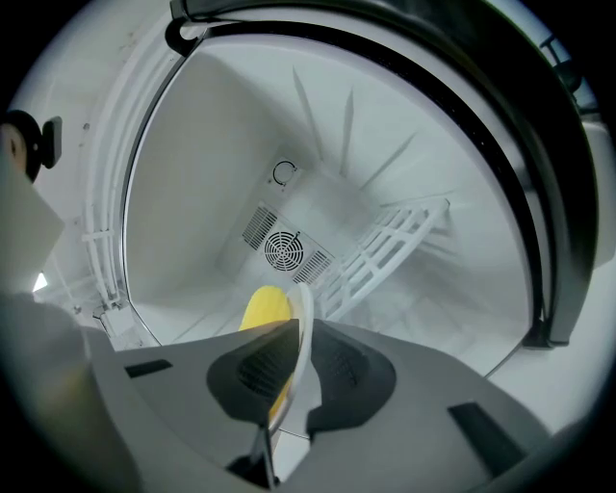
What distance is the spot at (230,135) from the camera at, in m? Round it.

0.15 m

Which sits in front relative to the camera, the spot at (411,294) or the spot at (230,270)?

the spot at (411,294)

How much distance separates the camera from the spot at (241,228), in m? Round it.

0.29 m

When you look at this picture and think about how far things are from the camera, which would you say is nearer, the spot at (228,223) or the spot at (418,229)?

the spot at (418,229)

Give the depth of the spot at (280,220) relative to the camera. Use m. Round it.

0.27 m

